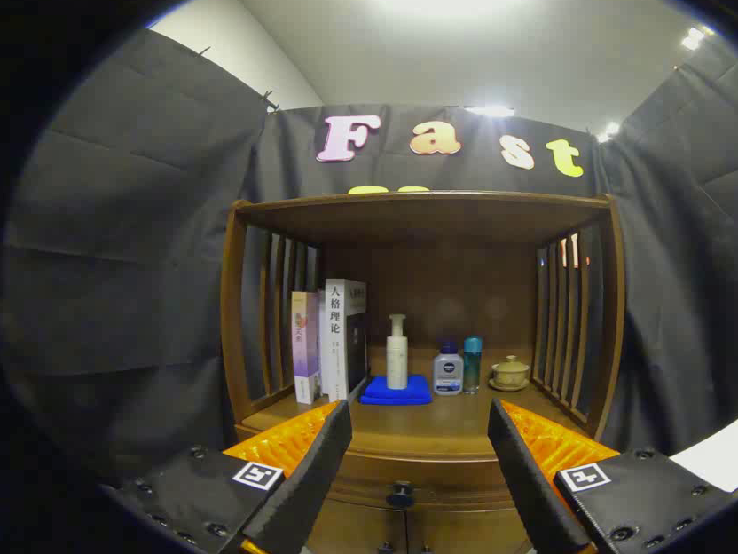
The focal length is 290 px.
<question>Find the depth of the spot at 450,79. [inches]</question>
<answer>Somewhere near 73.5 inches.</answer>
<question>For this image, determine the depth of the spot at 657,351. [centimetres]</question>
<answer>Around 58.0 centimetres.</answer>
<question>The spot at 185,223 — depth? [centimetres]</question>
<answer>It's about 85.4 centimetres away.</answer>
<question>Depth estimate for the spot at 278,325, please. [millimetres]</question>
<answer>It's roughly 519 millimetres from the lens.</answer>
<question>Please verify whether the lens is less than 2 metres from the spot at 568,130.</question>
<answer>yep</answer>
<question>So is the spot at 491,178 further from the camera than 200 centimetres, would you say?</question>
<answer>nope</answer>
